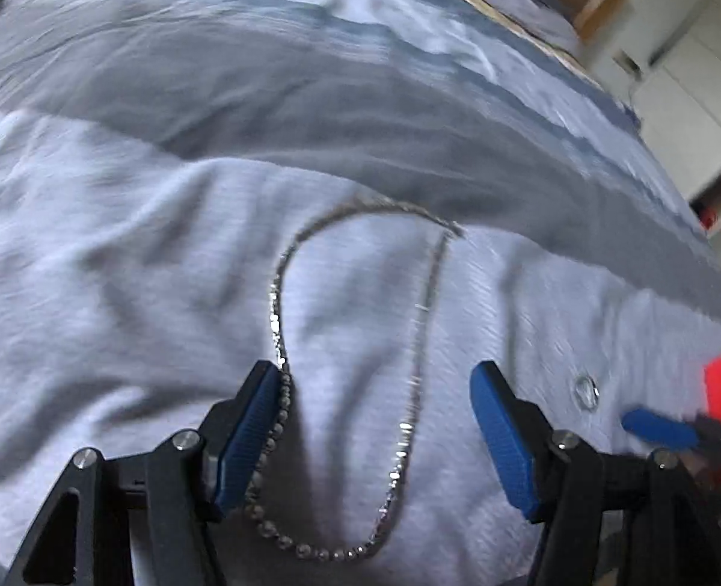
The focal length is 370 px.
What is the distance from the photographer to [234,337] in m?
0.116

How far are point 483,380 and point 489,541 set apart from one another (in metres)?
0.072

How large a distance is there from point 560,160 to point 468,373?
0.977ft

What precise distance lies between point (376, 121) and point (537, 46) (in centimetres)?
100.2

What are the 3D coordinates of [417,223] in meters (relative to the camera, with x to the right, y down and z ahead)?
(0.028, -0.034, 0.178)

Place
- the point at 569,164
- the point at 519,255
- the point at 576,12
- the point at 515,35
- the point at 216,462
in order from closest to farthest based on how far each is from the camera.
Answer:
the point at 216,462
the point at 519,255
the point at 569,164
the point at 515,35
the point at 576,12

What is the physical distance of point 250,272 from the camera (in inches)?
5.11

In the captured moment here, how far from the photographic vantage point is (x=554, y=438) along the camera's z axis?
0.074 metres

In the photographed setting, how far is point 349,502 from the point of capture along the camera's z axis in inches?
4.16

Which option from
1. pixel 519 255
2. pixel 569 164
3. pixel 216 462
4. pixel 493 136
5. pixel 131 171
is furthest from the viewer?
pixel 569 164

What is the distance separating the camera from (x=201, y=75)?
0.561 ft

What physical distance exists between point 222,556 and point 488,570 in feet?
0.322

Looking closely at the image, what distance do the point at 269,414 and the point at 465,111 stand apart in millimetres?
282

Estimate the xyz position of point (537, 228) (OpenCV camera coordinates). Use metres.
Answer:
(0.120, -0.042, 0.227)

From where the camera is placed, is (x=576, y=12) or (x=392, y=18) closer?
(x=392, y=18)

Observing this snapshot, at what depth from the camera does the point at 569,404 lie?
0.163 meters

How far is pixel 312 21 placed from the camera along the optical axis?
0.264 meters

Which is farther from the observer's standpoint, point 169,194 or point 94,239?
point 169,194

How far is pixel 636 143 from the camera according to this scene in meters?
0.713

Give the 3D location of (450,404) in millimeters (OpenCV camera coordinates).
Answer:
(35, 44, 136)

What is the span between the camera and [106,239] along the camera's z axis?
10.9 centimetres

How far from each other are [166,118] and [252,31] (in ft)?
0.438

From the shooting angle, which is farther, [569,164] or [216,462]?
[569,164]
